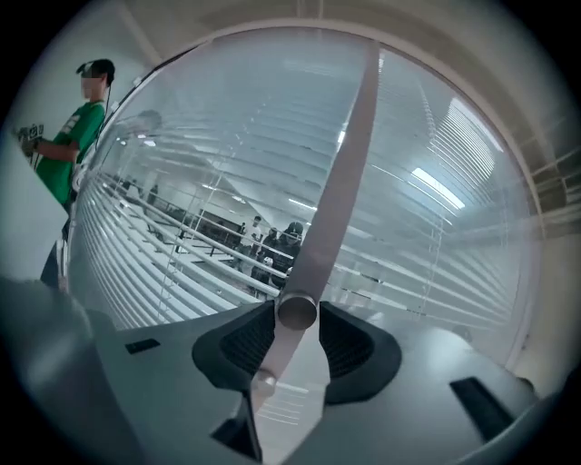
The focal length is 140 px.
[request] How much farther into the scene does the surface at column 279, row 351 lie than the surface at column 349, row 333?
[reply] 0.044 m
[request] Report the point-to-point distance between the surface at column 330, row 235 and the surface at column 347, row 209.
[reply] 0.029 m
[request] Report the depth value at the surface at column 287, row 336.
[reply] 0.106 m
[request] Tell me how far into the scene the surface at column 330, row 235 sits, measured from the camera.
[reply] 0.118 m
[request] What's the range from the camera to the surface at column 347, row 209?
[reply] 0.120 m
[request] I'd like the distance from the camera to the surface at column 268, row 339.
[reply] 0.090 m
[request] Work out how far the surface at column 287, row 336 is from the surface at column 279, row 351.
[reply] 0.024 m
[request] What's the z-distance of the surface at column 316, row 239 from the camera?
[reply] 0.118 m
